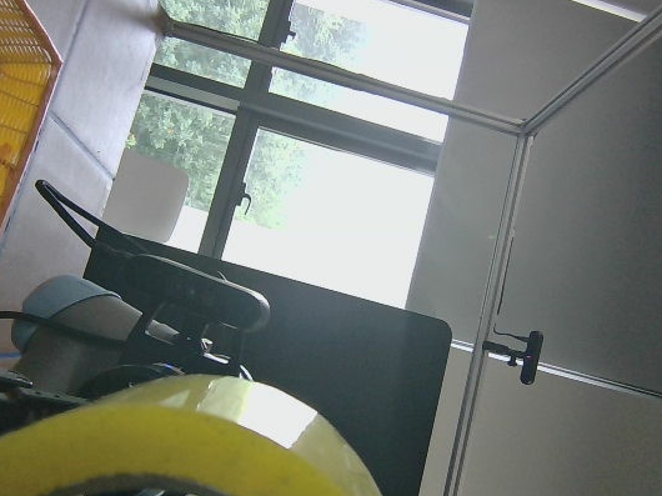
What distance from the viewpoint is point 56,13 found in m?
0.88

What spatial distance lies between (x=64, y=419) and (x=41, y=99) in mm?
791

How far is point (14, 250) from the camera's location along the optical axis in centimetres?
93.6

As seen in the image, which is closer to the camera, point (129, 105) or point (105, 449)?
point (105, 449)

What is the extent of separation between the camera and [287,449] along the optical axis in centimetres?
9.7

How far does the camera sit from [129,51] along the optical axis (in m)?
1.22

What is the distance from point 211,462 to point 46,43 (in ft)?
2.58

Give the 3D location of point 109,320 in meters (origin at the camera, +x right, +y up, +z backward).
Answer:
(-0.177, -0.058, -0.463)

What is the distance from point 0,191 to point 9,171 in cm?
2.8

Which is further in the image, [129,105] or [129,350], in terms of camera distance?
[129,105]

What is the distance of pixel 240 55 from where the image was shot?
1376mm

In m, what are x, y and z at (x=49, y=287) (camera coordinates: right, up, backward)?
(-0.231, -0.033, -0.475)

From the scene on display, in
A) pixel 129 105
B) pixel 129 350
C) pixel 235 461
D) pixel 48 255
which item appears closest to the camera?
pixel 235 461

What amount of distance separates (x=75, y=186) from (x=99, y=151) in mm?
113

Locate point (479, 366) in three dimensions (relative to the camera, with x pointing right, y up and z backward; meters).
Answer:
(0.332, -0.267, -1.301)

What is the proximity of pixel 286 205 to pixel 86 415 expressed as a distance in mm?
2622

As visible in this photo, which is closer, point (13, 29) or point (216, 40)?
point (13, 29)

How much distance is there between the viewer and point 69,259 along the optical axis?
1.18m

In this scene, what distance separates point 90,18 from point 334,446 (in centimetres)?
106.2

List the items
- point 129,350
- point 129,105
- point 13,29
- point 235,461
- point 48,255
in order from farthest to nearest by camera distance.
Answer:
point 129,105 → point 48,255 → point 13,29 → point 129,350 → point 235,461

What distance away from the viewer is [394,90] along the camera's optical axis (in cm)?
138.3

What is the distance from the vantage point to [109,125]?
1.21 metres

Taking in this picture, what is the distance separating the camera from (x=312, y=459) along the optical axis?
0.10 metres
